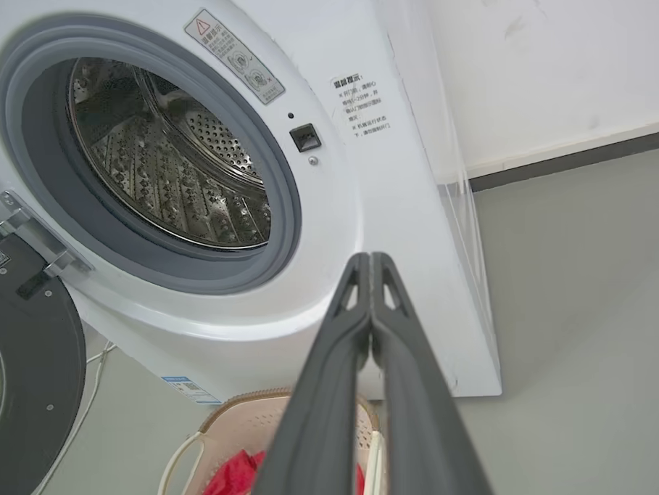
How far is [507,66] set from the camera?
0.731 m

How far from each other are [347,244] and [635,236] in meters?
0.613

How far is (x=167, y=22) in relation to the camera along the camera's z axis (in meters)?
0.284

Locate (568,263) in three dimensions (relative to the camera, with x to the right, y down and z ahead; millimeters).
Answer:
(469, 32, 652)

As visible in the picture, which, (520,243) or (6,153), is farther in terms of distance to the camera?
(520,243)

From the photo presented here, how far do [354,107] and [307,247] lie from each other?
0.187 metres

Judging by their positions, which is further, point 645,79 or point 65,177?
point 645,79

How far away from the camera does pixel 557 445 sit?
453 mm

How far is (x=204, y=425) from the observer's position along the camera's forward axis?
0.569m

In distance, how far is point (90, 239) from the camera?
50.2cm

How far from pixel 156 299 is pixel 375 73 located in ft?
1.561

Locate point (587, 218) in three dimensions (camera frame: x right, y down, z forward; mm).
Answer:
(555, -62, 706)

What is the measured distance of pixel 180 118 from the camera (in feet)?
2.599

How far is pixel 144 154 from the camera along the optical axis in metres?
0.738

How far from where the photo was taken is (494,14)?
26.58 inches

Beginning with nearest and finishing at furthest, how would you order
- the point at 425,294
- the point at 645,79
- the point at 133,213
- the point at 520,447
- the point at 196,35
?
the point at 196,35, the point at 425,294, the point at 520,447, the point at 133,213, the point at 645,79

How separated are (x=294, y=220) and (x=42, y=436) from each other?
0.460 meters

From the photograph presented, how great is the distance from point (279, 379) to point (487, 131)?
0.730m

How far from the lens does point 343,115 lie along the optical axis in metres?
0.280

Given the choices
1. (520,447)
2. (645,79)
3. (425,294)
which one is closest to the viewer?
(425,294)

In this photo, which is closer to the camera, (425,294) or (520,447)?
(425,294)

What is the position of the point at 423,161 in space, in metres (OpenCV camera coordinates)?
(0.079, -0.073, 0.292)

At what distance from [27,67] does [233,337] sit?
0.395 meters
